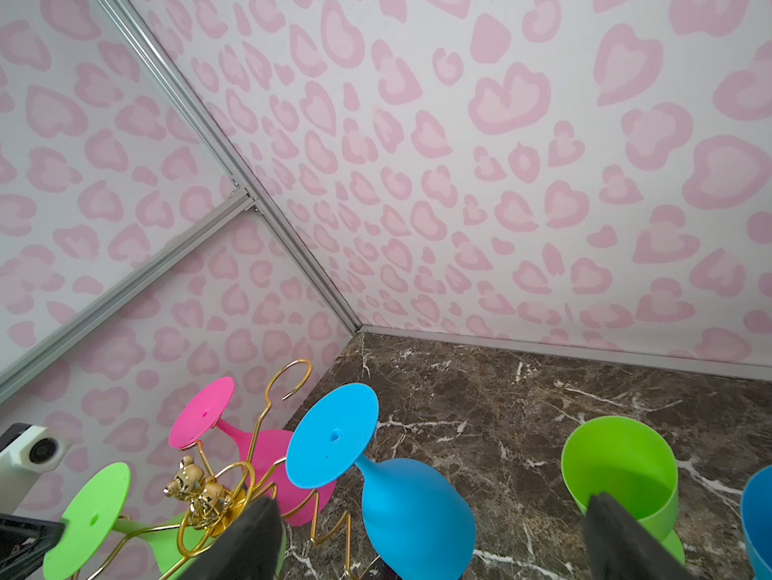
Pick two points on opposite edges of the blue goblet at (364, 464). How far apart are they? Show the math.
Real span ≈ 18.4 cm
Edges: (306, 413), (471, 558)
Span in the image = √((471 - 306)² + (558 - 413)²) = 220 px
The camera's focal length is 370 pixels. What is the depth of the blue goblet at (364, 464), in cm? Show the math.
Distance from the camera = focal length × real span / span in the image = 370 × 18.4 / 220 = 30.9 cm
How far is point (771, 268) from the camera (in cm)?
39.3
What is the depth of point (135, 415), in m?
0.682
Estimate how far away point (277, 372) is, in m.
0.876
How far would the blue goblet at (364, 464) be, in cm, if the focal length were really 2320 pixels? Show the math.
Distance from the camera = focal length × real span / span in the image = 2320 × 18.4 / 220 = 194.0 cm
